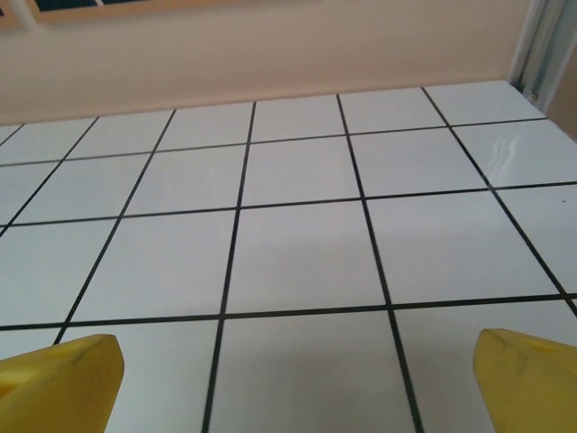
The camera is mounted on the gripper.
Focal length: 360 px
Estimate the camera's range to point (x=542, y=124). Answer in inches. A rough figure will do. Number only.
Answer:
13
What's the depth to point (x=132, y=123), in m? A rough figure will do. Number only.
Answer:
0.42
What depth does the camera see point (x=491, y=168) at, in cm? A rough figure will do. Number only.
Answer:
30
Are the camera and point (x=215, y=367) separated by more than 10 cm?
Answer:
Yep.
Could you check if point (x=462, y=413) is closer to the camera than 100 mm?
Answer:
Nope.
